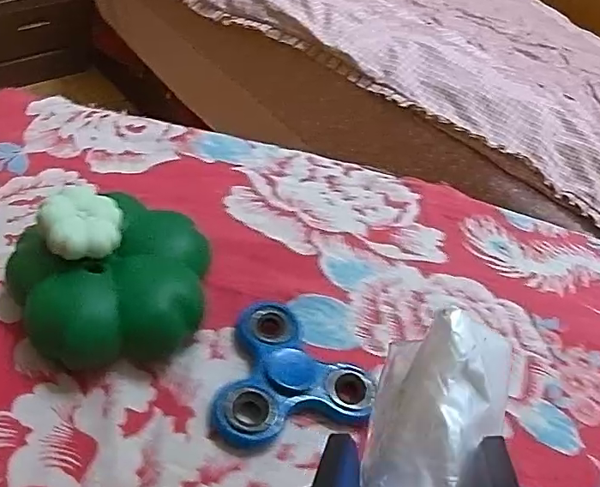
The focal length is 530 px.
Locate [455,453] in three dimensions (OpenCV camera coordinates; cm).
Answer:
(3.4, 4.7, 10.7)

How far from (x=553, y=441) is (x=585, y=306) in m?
0.129

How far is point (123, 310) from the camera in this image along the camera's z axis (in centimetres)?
19.9

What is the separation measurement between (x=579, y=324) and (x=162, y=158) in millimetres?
284

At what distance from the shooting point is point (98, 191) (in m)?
0.285

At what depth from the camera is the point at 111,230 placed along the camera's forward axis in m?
0.212

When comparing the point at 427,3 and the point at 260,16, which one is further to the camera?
the point at 427,3

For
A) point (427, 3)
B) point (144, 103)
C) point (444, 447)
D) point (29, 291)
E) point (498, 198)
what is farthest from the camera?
point (144, 103)

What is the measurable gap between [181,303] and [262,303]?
4.3cm

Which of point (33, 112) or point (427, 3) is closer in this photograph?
point (33, 112)

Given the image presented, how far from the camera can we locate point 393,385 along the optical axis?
0.410 ft

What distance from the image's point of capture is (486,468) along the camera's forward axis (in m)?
0.096

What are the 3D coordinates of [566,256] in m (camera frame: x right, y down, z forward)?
(0.195, 0.006, 0.355)

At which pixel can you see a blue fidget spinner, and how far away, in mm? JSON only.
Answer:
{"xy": [293, 383], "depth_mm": 208}

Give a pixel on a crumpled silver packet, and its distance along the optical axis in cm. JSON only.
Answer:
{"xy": [430, 435], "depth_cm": 11.0}

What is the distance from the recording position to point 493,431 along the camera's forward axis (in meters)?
0.116

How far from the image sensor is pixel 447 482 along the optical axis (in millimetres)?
104

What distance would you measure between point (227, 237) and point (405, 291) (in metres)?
0.100

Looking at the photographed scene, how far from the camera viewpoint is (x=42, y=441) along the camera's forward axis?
173 mm

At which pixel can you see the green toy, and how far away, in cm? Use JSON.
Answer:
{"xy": [113, 280], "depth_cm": 20.5}
